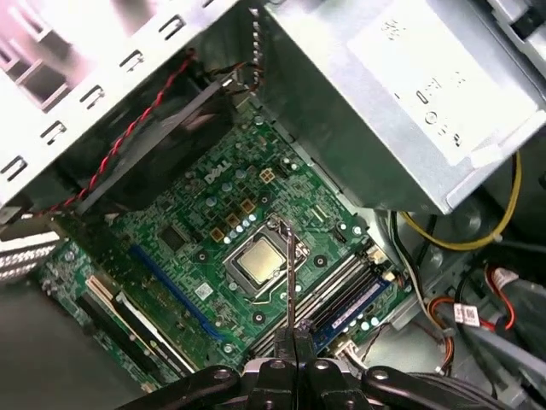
The distance from the processor socket at (257, 260) to the spot at pixel (182, 305) is 7.4 cm.
The estimated distance from the spot at pixel (509, 366) to the spot at pixel (240, 269) is 23.8 cm.
distance from the spot at pixel (256, 208) to the spot at pixel (247, 274) is roughly 5.9 cm
Judging by eye, the processor socket at (257, 260) is 29.9 cm from the camera.
In this image, the depth of the spot at pixel (509, 366) is roughly 27.5 cm.
The spot at pixel (142, 216) lies at roughly 29.8 cm from the camera.
